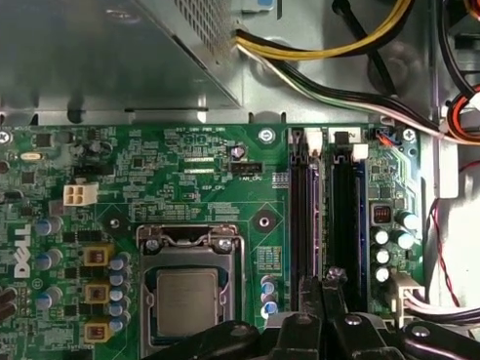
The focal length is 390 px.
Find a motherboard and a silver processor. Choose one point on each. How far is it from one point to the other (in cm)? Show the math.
Motherboard: at (181, 187), depth ~ 19.6 cm
Silver processor: at (187, 301), depth ~ 18.8 cm
Offset in the image plane ~ 5.5 cm
Depth offset = 19.6 - 18.8 = 0.8 cm
Total distance = sqrt(offset in the image plane**2 + depth offset**2) = sqrt(5.5**2 + 0.8**2) = 5.6 cm
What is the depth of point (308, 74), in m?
0.21
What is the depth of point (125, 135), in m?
0.20
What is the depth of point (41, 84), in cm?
13.4
